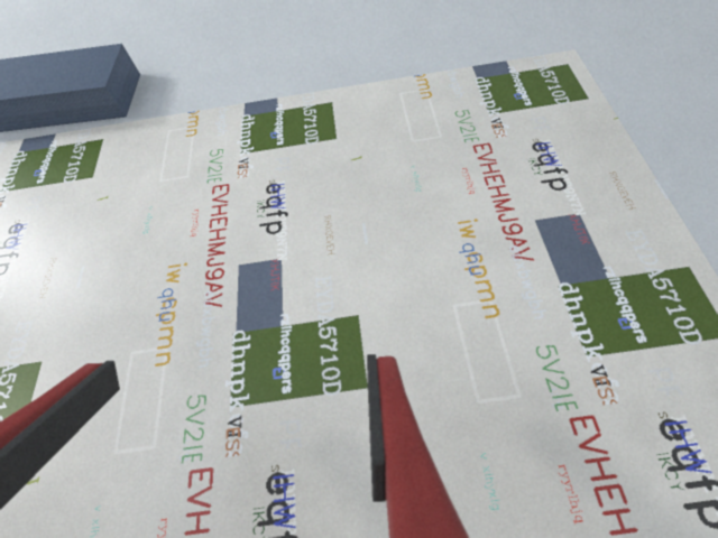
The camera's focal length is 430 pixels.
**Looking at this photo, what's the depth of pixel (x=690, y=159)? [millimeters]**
174 mm

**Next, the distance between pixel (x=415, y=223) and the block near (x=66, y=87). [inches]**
7.3 in

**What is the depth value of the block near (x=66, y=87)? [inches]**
8.3 in

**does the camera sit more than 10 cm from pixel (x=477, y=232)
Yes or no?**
Yes

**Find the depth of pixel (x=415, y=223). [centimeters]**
17.1 cm

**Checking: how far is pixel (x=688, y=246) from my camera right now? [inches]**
6.1 in

